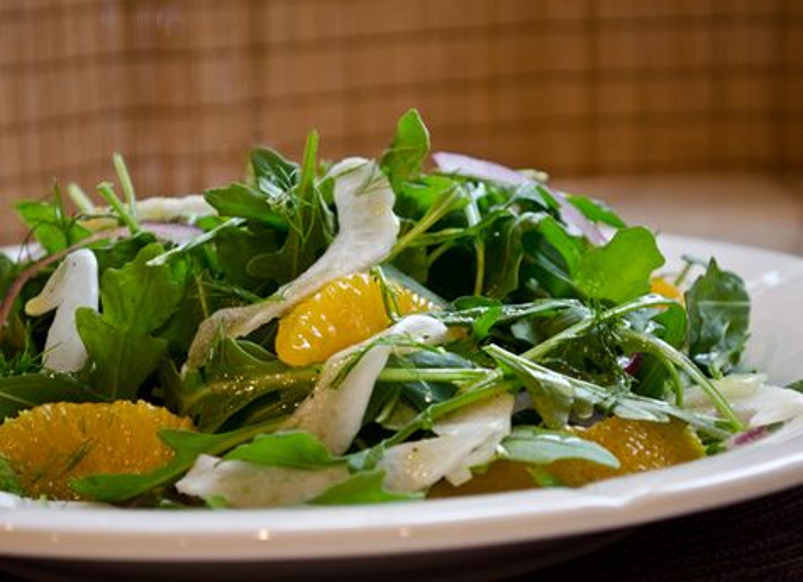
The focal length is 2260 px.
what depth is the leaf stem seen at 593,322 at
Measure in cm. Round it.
61
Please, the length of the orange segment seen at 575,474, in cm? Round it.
7
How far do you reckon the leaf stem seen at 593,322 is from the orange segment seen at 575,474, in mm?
70
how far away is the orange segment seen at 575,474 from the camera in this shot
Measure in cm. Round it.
55
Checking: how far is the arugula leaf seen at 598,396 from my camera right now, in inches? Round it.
23
